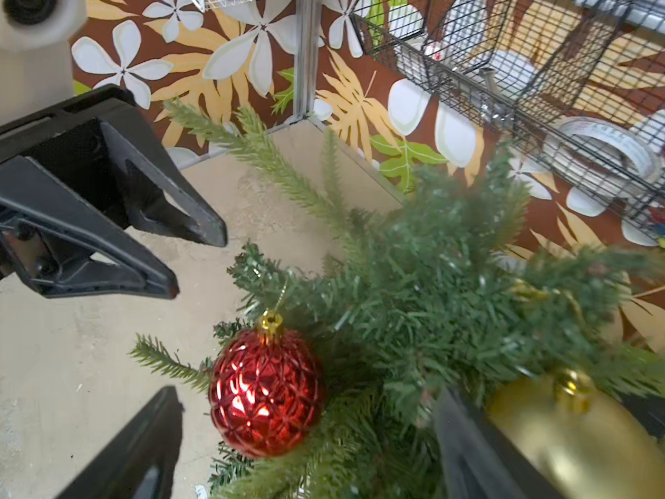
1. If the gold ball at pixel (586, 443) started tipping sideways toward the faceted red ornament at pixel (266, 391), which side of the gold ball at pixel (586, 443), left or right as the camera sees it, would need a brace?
left
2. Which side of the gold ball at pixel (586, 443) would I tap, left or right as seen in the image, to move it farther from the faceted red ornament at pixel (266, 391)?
left
